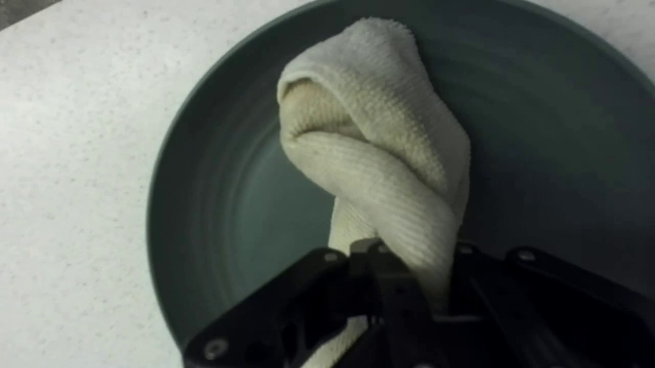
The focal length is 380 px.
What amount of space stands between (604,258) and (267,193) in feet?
0.55

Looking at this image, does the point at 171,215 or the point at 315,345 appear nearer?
the point at 315,345

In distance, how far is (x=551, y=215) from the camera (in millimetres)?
178

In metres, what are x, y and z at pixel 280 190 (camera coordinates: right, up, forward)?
(-0.027, -0.003, 0.209)

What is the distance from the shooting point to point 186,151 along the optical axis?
0.18m

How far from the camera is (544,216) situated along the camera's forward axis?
17.9cm

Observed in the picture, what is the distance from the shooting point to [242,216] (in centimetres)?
21.7

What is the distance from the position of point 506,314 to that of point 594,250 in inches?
4.71

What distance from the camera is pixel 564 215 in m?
0.18

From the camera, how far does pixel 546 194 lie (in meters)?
0.18

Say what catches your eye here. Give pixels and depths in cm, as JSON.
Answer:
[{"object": "white towel", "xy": [378, 128], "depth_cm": 13.2}]

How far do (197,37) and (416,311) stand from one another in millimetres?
180

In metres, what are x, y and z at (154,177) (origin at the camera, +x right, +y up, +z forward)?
(-0.086, 0.004, 0.185)

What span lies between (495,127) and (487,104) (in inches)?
0.45

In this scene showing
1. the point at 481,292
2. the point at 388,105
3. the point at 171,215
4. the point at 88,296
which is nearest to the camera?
the point at 481,292

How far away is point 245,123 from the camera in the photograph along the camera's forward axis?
0.19 metres

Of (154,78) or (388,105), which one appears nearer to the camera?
(388,105)

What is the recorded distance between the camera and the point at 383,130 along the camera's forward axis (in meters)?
0.13
